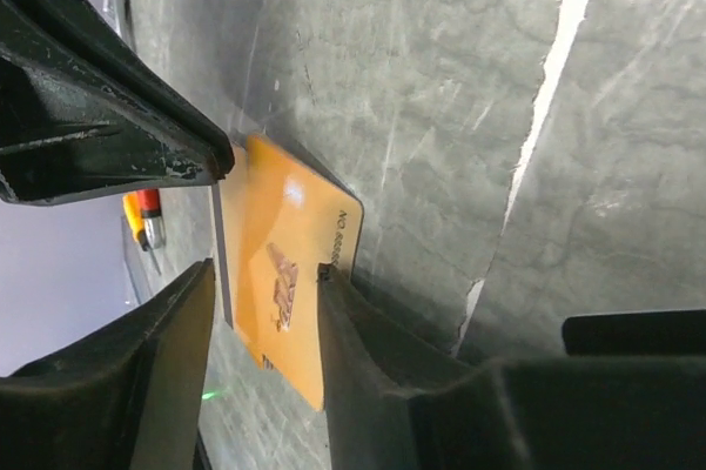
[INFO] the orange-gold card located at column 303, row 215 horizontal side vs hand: right
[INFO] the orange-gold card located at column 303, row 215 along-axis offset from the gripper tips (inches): 0.8
